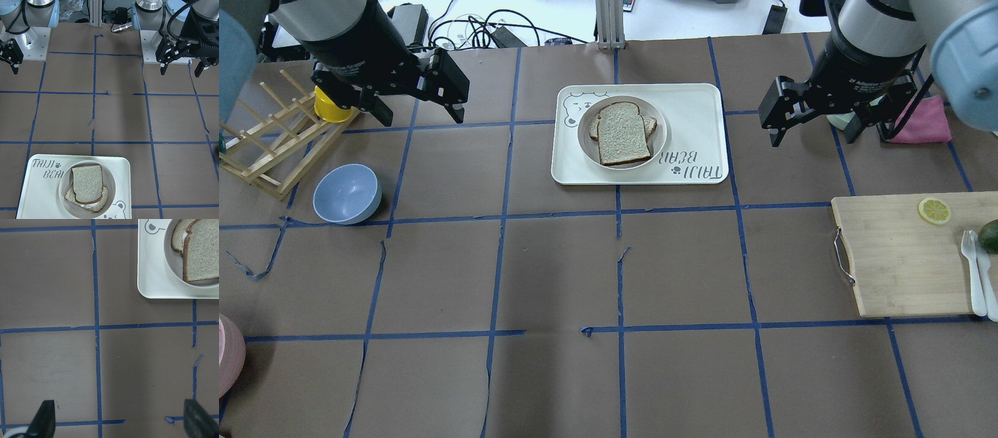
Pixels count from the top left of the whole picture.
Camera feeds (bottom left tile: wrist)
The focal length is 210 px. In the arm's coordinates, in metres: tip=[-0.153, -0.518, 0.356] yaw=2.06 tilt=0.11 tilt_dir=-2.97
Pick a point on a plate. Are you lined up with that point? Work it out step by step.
Plate: at (172, 265)
Where the gripper would land: (102, 351)
Error right in the picture ≈ 0.172 m
Error up in the picture ≈ 0.206 m
Picture right, in the arm's axes = (cos(yaw), sin(yaw)) = (cos(2.06), sin(2.06)) = (-0.470, 0.883)
Picture up, in the arm's axes = (-sin(yaw), cos(yaw)) = (-0.883, -0.470)
Move = error right × picture right + error up × picture up = 0.172 × (-0.470, 0.883) + 0.206 × (-0.883, -0.470) = (-0.263, 0.055) m
Target = tip + move = (-0.153, -0.518) + (-0.263, 0.055) = (-0.416, -0.463) m
Distance to move = √((-0.263)² + 0.055²) = 0.269 m
Lined up (within 0.02 m)? 0.269 ≥ 0.02, so no
